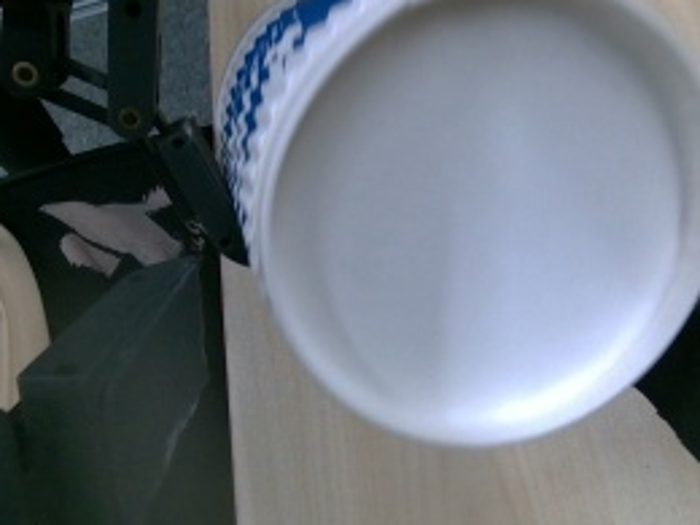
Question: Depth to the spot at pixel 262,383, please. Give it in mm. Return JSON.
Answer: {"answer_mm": 191}

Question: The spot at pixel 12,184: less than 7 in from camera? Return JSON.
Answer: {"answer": false}

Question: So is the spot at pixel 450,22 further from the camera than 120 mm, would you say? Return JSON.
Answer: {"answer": false}

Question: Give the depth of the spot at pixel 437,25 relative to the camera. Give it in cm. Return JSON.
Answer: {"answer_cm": 6.2}

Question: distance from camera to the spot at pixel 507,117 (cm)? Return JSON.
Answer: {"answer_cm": 6.7}

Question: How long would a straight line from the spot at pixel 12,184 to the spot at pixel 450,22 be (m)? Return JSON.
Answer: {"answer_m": 0.395}

